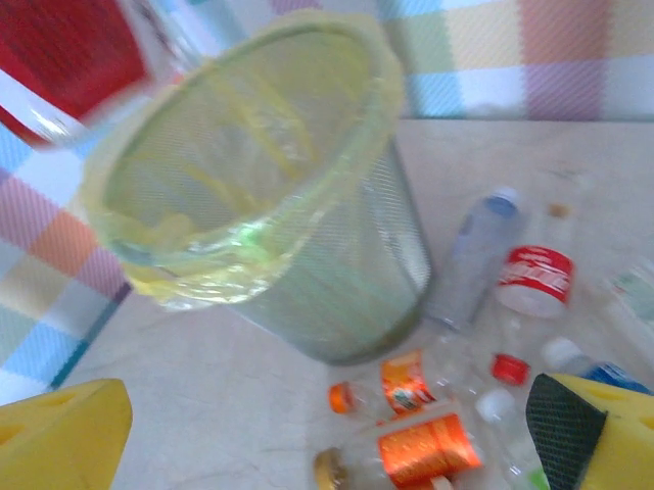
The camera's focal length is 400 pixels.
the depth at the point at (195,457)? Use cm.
48.5
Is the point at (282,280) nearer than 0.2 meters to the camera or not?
no
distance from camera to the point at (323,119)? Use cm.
43.8
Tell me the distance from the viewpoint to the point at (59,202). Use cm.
67.0
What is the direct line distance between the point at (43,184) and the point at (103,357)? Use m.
0.301
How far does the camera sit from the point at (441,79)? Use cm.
58.0
